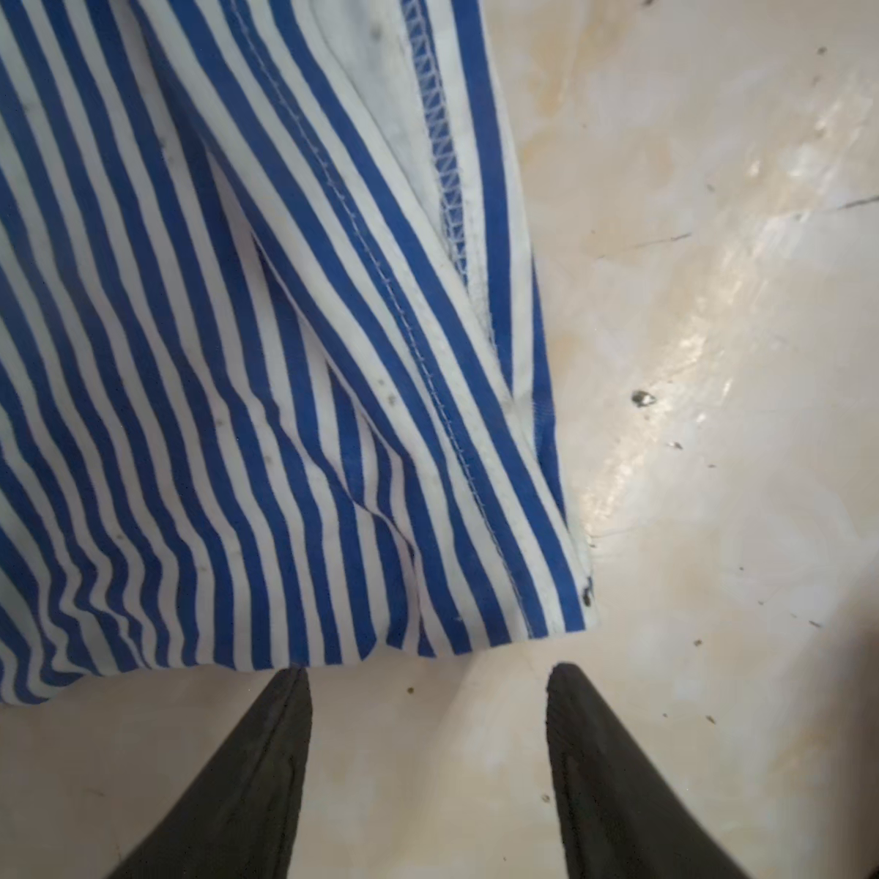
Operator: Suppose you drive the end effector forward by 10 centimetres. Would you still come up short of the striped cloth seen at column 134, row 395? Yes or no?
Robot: No
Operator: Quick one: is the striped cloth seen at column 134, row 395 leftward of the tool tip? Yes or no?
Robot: Yes
